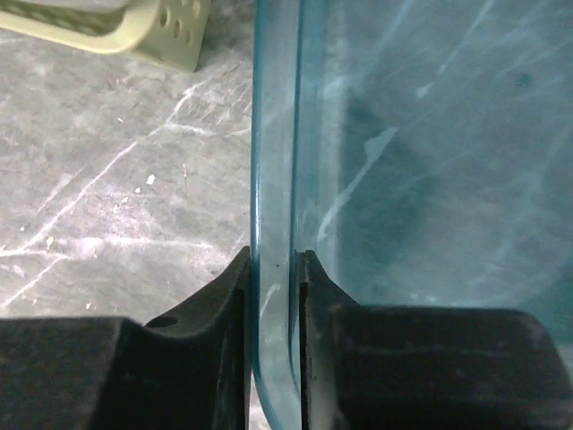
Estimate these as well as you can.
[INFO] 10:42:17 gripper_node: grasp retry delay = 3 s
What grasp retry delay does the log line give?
The log line gives a grasp retry delay of 3 s.
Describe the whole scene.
A dark gripper is at the bottom of the view, with its two jaws on either side of the rim of a see-through teal container. The container fills the right side, and a grey surface with white veins like marble shows on the left. Part of a pale yellow-green slotted basket is in the top left corner.
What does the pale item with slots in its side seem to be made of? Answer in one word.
Plastic
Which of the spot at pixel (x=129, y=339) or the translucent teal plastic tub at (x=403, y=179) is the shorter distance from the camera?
the spot at pixel (x=129, y=339)
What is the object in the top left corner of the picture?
A pale yellow-green slotted basket
